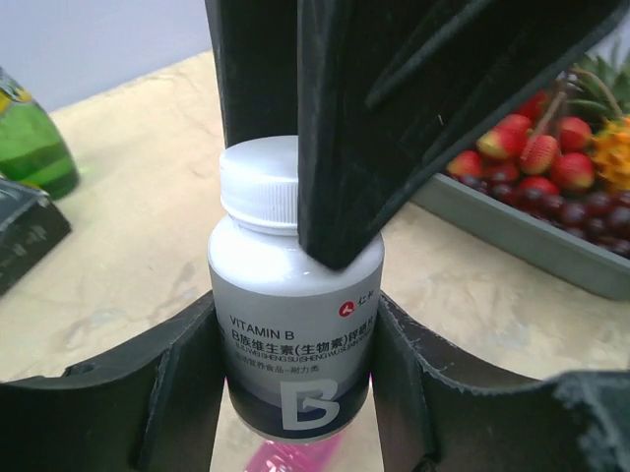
1. Camera distance of the white cap near (258,183) in metres?
Maybe 0.084 m.
2. Is it the point at (75,209) or the point at (460,118) that's farther from the camera?
The point at (75,209) is further away.
3. What is the range offset of the point at (299,289) behind the point at (33,442) in metres?
by 0.041 m
